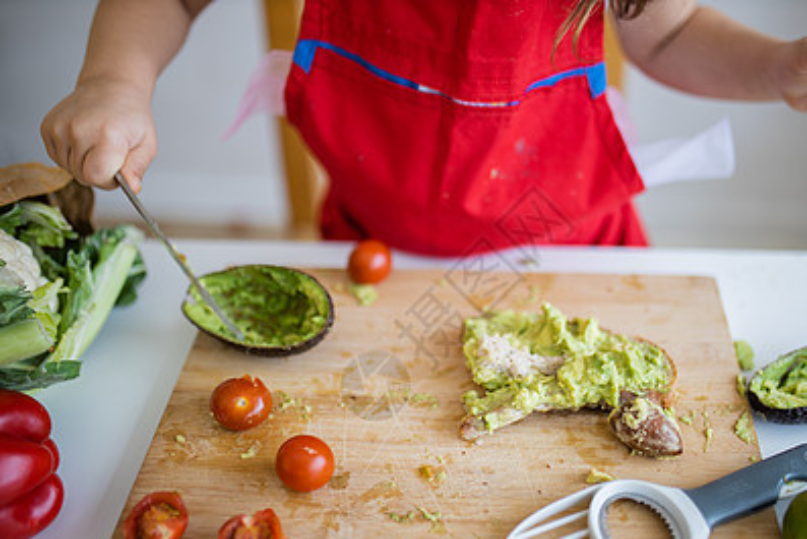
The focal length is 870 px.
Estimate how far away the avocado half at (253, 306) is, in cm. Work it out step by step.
Edge pixels: (180, 307), (334, 307)
Actual size ≈ 10.6 cm
Size in the image = 334 - 180 = 154 px
Depth = focal length * actual size / size in the image = 870 * 10.6 / 154 = 59.9 cm
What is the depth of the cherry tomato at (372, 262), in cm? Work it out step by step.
Edge pixels: (347, 263), (392, 263)
Actual size ≈ 3.3 cm
Size in the image = 392 - 347 = 45 px
Depth = focal length * actual size / size in the image = 870 * 3.3 / 45 = 63.8 cm
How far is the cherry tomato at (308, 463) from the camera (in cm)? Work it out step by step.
Edge pixels: (275, 463), (335, 463)
Actual size ≈ 3.3 cm
Size in the image = 335 - 275 = 60 px
Depth = focal length * actual size / size in the image = 870 * 3.3 / 60 = 47.9 cm
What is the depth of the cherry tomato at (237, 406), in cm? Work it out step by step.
Edge pixels: (209, 403), (272, 403)
Actual size ≈ 3.7 cm
Size in the image = 272 - 209 = 63 px
Depth = focal length * actual size / size in the image = 870 * 3.7 / 63 = 51.1 cm
